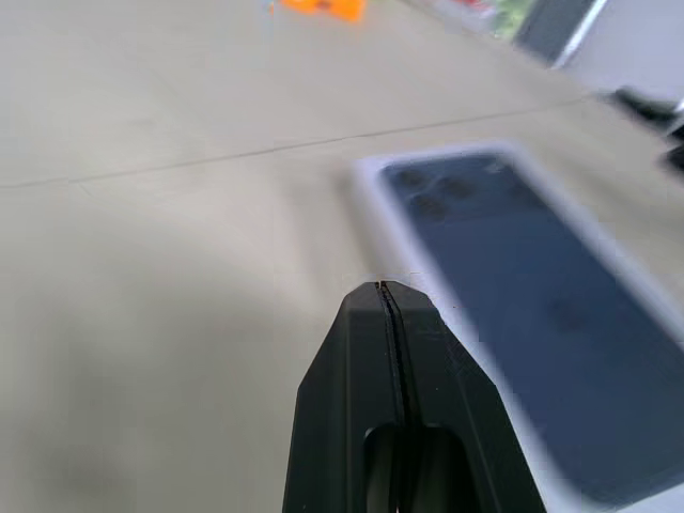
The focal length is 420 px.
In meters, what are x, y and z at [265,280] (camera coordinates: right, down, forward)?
(-0.029, 0.008, 0.161)

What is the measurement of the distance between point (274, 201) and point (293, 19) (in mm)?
253

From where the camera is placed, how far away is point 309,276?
16.8 centimetres

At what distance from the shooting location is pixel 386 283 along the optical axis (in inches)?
3.55

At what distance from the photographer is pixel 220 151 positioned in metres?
0.208

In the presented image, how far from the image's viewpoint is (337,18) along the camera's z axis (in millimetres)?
404

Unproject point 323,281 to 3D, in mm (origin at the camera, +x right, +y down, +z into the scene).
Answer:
(-7, 9, 169)

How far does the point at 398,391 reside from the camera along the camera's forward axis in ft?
0.197

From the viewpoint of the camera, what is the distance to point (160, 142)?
199 millimetres

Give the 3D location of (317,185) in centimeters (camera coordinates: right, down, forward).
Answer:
(-1.2, -3.7, 20.8)

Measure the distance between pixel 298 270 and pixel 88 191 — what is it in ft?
0.291

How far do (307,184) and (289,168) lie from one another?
0.047 feet

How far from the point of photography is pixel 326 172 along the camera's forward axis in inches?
8.52

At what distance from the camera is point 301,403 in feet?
0.208

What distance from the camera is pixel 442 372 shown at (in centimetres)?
6.4

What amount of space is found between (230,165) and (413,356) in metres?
0.163
